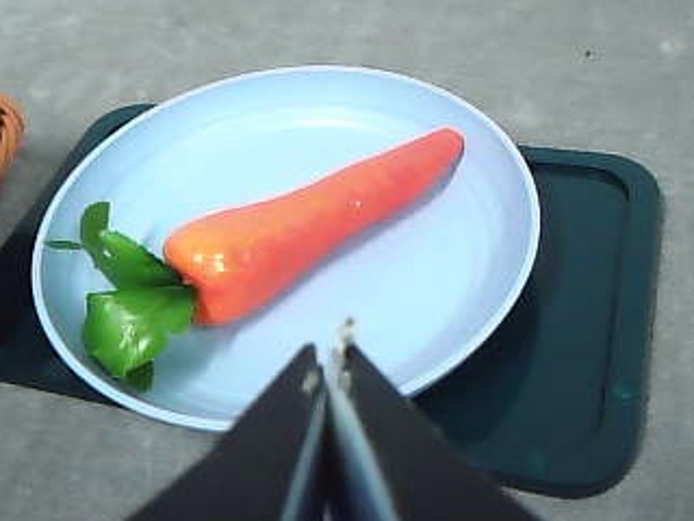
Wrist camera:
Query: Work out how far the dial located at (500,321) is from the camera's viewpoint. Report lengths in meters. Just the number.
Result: Can't see any dial.
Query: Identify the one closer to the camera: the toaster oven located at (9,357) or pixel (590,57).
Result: Not visible.
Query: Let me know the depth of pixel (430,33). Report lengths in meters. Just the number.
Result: 0.511
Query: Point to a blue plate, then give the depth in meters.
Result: (473,302), 0.366 m
